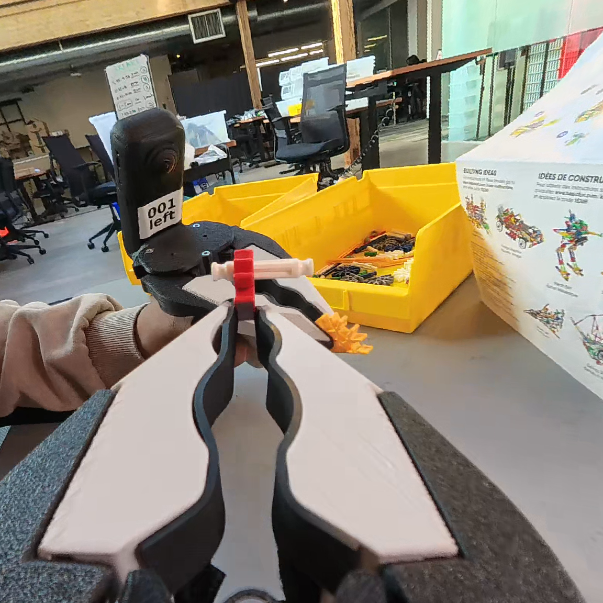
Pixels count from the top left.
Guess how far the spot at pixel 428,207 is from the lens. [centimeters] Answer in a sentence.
The spot at pixel 428,207 lies at roughly 64.4 centimeters from the camera.
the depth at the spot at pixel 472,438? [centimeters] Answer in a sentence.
Along the camera's viewing axis, the spot at pixel 472,438 is 28.6 centimeters out.
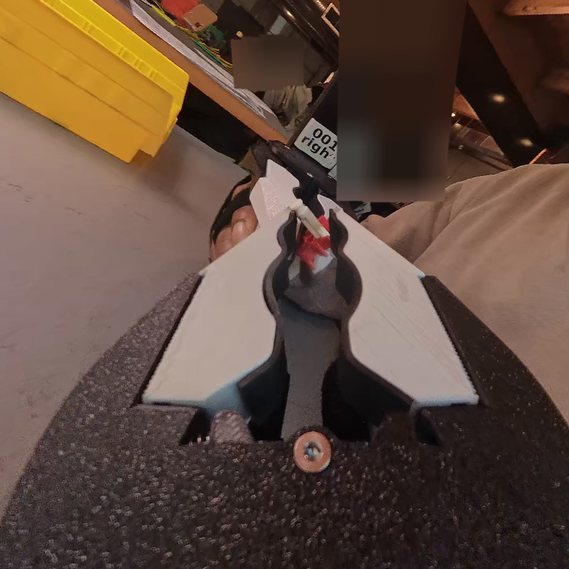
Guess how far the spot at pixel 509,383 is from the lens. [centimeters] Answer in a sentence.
The spot at pixel 509,383 lies at roughly 6.5 centimeters from the camera.
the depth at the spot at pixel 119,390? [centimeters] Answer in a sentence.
Along the camera's viewing axis, the spot at pixel 119,390 is 7.2 centimeters out.
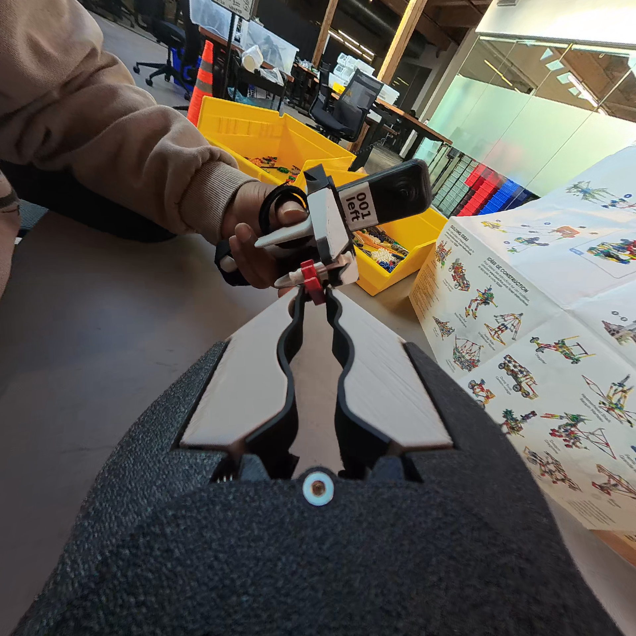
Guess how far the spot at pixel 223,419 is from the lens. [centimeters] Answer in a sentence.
The spot at pixel 223,419 lies at roughly 6.9 centimeters from the camera.
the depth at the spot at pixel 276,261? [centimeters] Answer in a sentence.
Along the camera's viewing axis, the spot at pixel 276,261 is 22.4 centimeters out.
